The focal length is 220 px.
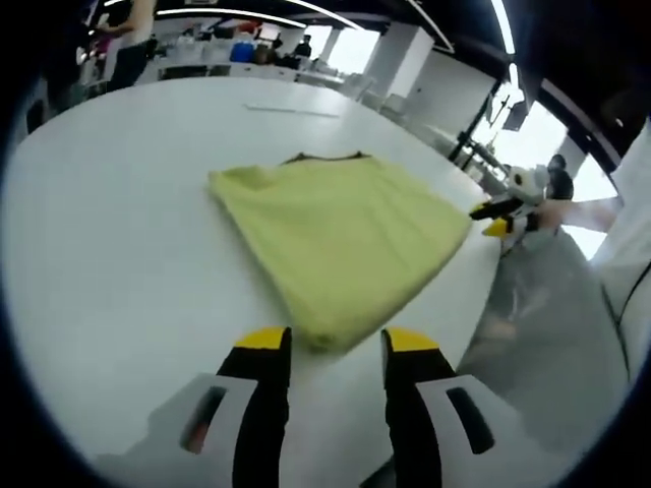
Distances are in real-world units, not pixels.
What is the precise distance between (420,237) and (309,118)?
0.407m

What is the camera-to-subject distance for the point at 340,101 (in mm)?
834

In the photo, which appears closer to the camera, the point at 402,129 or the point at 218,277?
the point at 218,277

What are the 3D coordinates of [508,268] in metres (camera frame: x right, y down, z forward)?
(0.338, 0.057, 0.316)

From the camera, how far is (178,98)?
369mm

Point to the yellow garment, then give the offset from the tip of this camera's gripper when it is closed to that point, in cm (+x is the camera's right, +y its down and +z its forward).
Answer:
(341, 239), offset (0.9, -5.0, 6.5)

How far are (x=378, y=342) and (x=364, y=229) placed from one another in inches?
4.33

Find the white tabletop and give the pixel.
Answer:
(112, 264)

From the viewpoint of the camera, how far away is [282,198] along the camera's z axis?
0.204 metres

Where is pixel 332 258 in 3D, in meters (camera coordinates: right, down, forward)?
(-0.002, 0.015, 0.168)

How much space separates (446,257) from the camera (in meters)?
0.238

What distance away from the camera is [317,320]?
12.4cm

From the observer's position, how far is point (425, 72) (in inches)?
138.73

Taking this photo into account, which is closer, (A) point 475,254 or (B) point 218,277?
(B) point 218,277

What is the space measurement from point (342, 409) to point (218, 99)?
641mm

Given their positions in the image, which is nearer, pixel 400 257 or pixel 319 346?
pixel 319 346

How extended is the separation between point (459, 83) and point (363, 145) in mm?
4903

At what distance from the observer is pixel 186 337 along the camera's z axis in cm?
9.9

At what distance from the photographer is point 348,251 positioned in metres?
0.181
